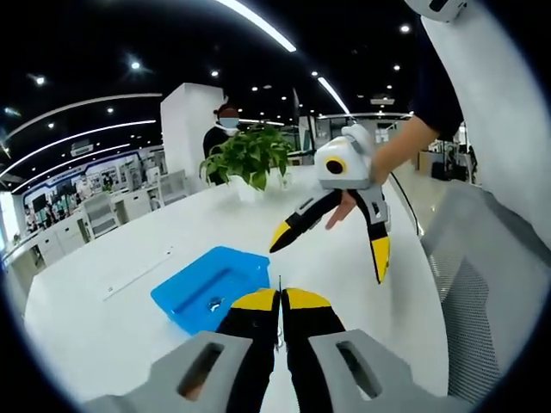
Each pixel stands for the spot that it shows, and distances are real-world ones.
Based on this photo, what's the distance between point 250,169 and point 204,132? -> ~3023 mm.
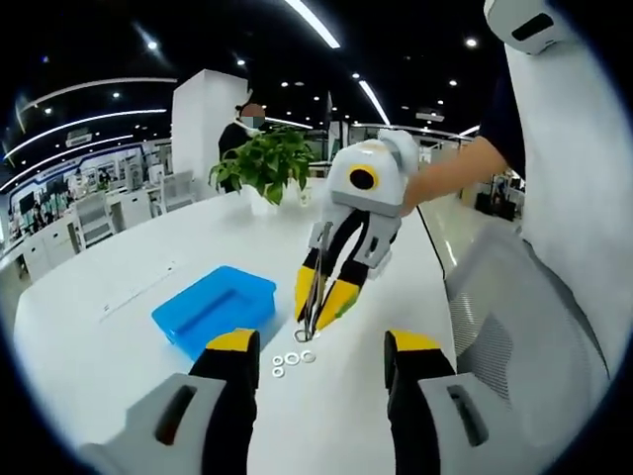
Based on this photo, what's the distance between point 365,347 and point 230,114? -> ~3854 mm.
